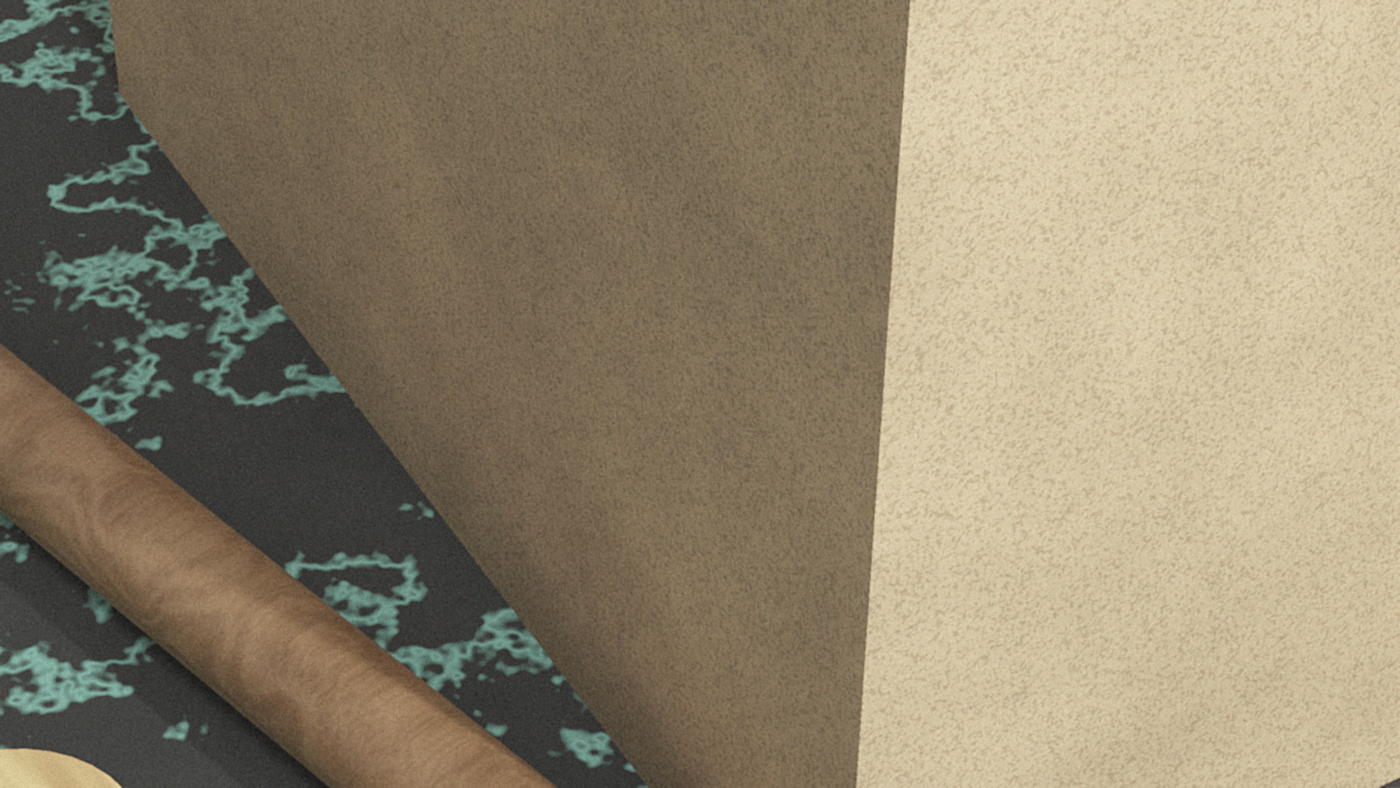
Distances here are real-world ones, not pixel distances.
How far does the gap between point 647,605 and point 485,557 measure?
2.90 inches

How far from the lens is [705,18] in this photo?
52.2 cm

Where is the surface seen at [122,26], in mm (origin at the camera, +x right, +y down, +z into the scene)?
(-125, -79, 780)

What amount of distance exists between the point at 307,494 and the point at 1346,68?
258 millimetres

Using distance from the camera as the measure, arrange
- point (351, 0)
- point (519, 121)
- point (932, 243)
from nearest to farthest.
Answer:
point (932, 243), point (519, 121), point (351, 0)

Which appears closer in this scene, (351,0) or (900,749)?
(900,749)

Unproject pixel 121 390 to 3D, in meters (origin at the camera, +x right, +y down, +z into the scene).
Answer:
(-0.116, -0.001, 0.726)

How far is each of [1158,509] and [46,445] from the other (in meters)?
0.225

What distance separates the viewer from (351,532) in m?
0.697

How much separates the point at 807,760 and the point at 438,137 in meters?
0.133

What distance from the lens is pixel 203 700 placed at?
66.3 centimetres

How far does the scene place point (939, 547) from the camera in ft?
1.771

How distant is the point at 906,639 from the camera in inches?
21.64

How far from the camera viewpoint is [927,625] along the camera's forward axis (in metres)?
0.550

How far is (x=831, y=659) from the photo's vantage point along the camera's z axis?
55.8cm

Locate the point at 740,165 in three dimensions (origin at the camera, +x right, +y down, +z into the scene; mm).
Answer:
(6, -33, 528)

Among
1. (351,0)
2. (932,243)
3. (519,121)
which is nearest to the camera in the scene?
(932,243)

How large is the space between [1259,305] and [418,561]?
0.676ft

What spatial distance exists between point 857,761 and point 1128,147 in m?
0.113

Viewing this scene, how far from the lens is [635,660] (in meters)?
0.633

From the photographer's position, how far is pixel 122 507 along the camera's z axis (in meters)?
0.665

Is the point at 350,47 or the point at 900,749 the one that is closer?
the point at 900,749
